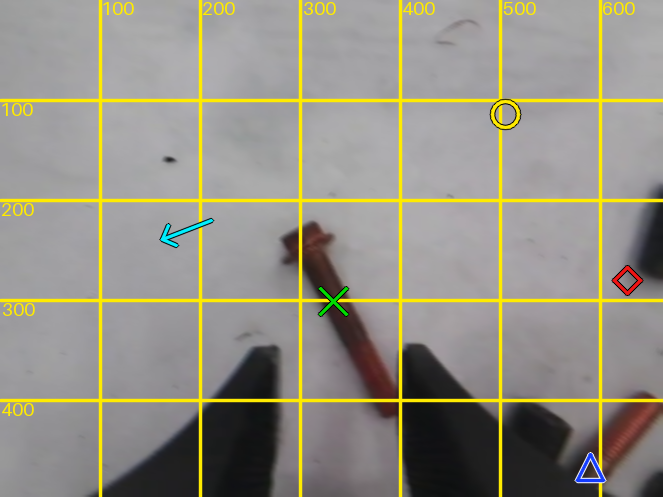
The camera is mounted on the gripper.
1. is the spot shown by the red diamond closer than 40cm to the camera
Yes
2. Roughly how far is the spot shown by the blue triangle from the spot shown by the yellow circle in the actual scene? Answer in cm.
13.3
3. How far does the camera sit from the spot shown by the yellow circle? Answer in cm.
19.0
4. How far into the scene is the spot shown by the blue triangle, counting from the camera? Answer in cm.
18.7
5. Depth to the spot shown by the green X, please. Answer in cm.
18.6
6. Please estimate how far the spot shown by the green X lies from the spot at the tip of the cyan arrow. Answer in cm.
7.1
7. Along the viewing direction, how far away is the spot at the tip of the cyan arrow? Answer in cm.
19.7
